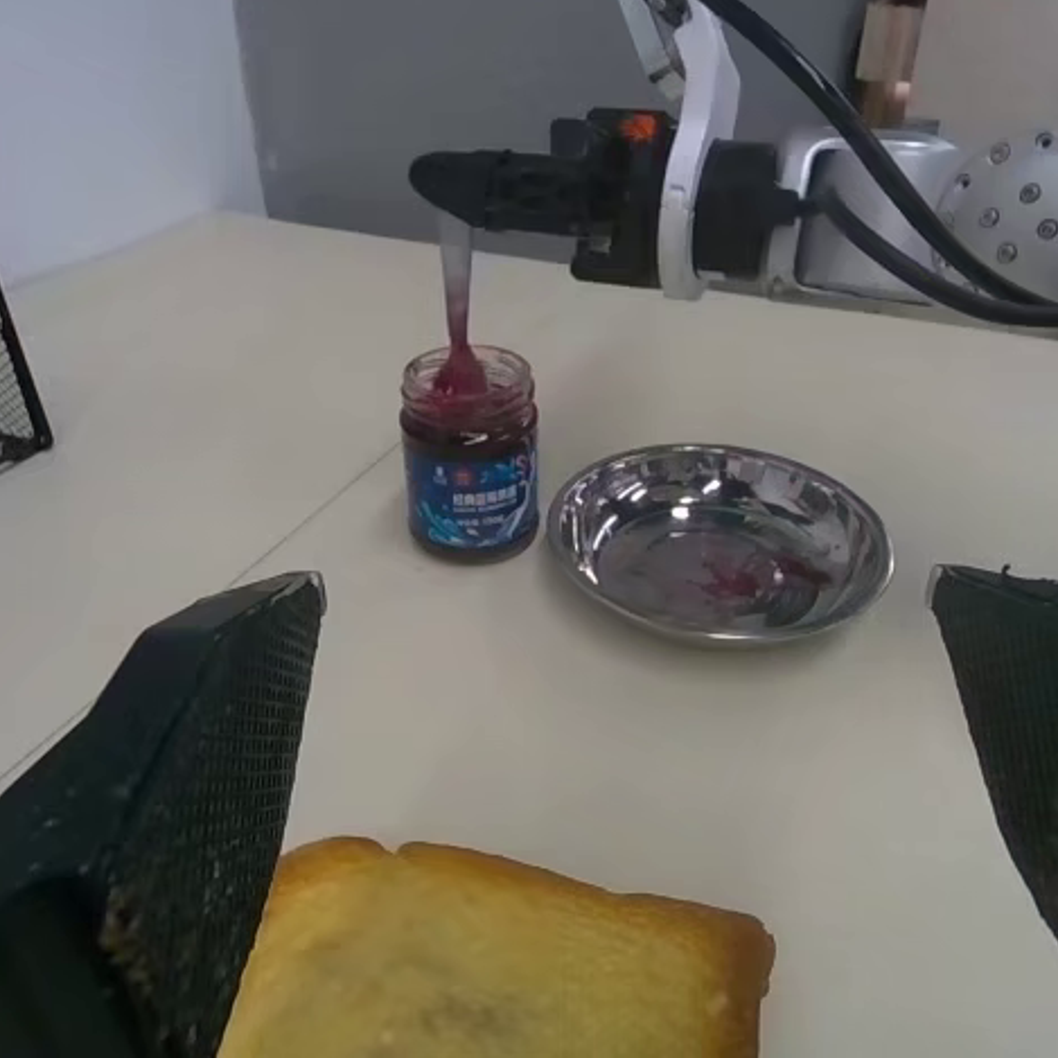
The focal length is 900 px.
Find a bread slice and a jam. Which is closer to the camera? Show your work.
Bread slice: pixel (425, 950), depth ≈ 21.4 cm
Jam: pixel (470, 438), depth ≈ 34.4 cm
Comparison: 21.4 < 34.4
Closer: bread slice
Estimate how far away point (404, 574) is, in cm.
37.8
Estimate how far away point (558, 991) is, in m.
0.21
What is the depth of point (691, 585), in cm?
36.1
